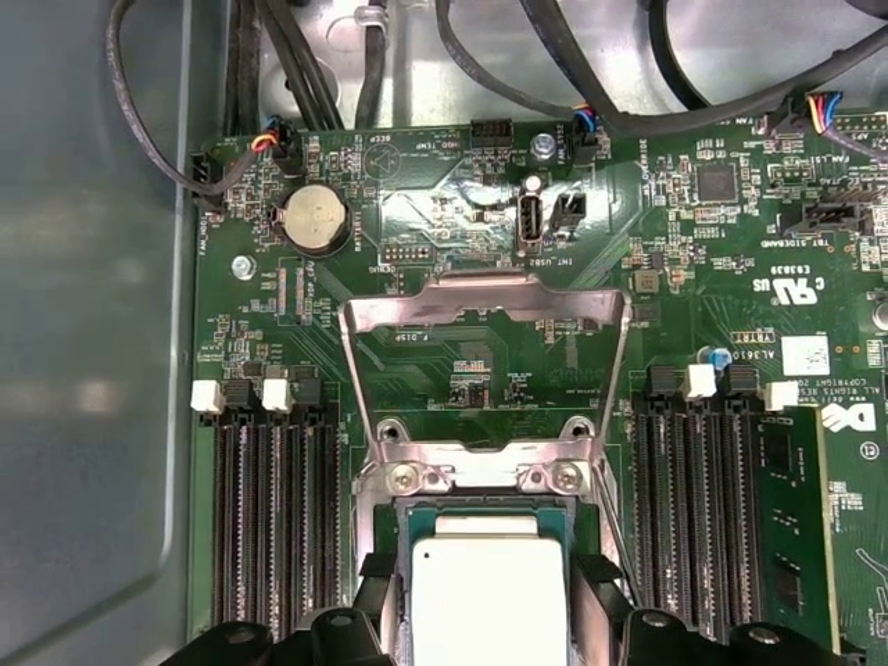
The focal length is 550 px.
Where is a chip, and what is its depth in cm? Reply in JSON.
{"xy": [716, 179], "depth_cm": 16.6}
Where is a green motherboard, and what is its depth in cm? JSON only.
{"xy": [741, 235], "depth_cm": 16.4}
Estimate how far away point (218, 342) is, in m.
0.17
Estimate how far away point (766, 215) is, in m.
0.16
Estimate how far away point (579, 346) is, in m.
0.16
